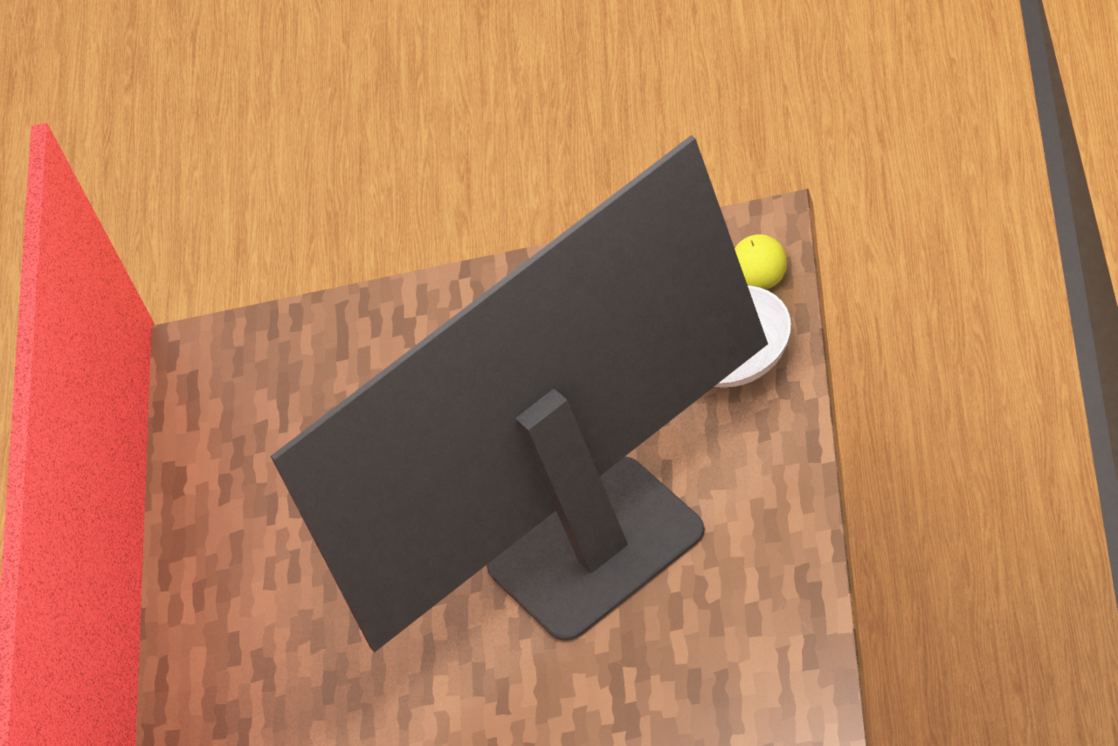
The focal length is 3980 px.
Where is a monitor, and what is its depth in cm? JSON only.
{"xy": [536, 421], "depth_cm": 435.1}
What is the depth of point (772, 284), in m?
4.735
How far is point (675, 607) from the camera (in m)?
4.497
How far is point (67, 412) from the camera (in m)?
4.576
